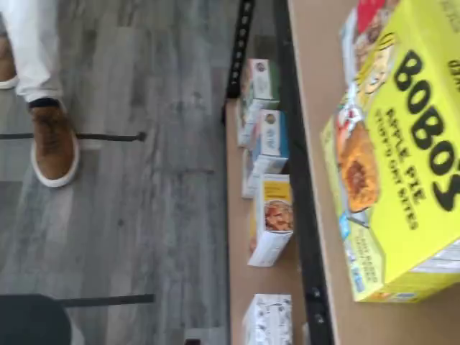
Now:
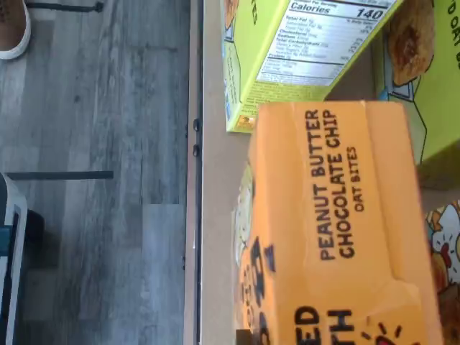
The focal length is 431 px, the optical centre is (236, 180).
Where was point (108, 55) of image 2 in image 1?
[151, 180]
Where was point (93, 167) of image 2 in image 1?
[135, 291]
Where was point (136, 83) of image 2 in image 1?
[176, 205]
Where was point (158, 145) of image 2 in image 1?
[198, 266]
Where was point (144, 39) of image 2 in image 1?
[183, 164]
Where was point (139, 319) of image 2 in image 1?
out of view
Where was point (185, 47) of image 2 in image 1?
[221, 170]
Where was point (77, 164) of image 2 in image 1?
[120, 288]
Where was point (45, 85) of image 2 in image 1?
[91, 210]
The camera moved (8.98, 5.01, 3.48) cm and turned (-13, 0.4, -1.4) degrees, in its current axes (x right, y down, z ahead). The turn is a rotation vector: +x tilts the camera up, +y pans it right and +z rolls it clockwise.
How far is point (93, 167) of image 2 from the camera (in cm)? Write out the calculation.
Same point in image 1: (135, 291)
Lens distortion: small
Without the rotation = (135, 291) rotated by (13, -0.4, 1.4) degrees = (134, 189)
Parallax in x = 134 - 93 = 41 px
Pixels from centre = 134 - 236 = -102 px
Depth = (focal length * move right - pixels from centre * move ahead) / parallax = (431 * 8.98 - (-102) * 3.48) / 41 = (3870.38 - (-354.96)) / 41 = 4225.34 / 41 = 103.1 cm
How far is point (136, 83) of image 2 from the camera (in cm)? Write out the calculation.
Same point in image 1: (176, 205)
Lens distortion: small
Without the rotation = (176, 205) rotated by (13, -0.4, 1.4) degrees = (173, 105)
Parallax in x = 173 - 136 = 37 px
Pixels from centre = 173 - 236 = -63 px
Depth = (focal length * move right - pixels from centre * move ahead) / parallax = (431 * 8.98 - (-63) * 3.48) / 37 = (3870.38 - (-219.24)) / 37 = 4089.62 / 37 = 110.5 cm
